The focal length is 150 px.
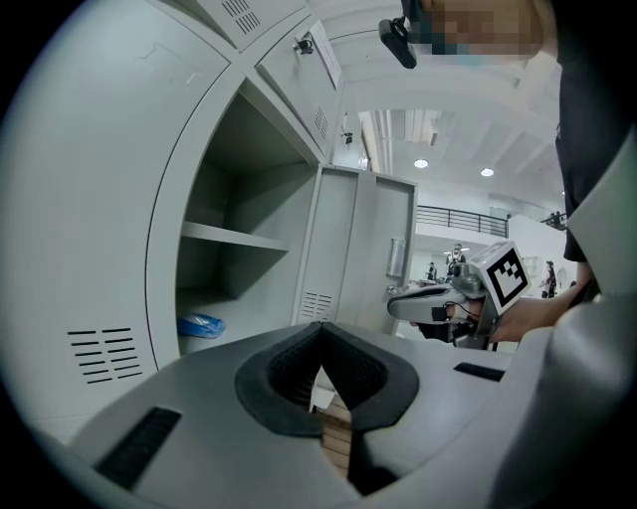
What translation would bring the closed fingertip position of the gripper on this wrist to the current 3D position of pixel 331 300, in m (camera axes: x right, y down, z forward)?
(0.021, 0.062, 0.241)

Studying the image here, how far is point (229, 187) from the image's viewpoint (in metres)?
0.526

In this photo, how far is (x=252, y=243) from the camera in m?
0.273

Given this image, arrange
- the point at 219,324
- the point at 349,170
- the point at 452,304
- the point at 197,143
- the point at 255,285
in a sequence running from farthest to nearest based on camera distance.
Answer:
1. the point at 255,285
2. the point at 349,170
3. the point at 219,324
4. the point at 452,304
5. the point at 197,143

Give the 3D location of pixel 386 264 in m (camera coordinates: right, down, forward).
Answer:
(0.162, 0.029, 0.348)

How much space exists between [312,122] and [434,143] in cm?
553.5

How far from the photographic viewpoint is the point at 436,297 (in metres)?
0.165

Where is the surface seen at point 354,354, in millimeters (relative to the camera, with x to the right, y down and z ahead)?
(18, 53, 68)

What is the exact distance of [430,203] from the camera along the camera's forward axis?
169.19 inches

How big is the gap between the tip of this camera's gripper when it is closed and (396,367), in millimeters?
65

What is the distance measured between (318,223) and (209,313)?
369mm

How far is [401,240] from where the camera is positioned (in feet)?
1.132

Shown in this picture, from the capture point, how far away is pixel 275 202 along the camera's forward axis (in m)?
0.419

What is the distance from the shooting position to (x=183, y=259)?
1.375 feet

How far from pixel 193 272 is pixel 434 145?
6093mm

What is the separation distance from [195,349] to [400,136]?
5.867 m

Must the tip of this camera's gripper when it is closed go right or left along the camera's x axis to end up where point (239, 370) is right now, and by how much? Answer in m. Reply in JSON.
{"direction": "left", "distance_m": 0.039}

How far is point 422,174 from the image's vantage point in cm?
416.0

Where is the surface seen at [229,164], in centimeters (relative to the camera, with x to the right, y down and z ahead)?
(-30.8, -30.2, 42.4)

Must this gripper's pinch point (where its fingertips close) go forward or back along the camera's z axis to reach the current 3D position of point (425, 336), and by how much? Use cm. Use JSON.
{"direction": "forward", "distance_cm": 9.0}

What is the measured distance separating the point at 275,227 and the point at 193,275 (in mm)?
378

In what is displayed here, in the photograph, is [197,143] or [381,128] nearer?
[197,143]

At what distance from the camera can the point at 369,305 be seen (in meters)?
0.345

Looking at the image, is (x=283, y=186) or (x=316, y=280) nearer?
(x=316, y=280)

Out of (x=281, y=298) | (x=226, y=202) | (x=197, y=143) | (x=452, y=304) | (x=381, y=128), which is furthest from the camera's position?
(x=381, y=128)

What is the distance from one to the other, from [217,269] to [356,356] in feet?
2.050
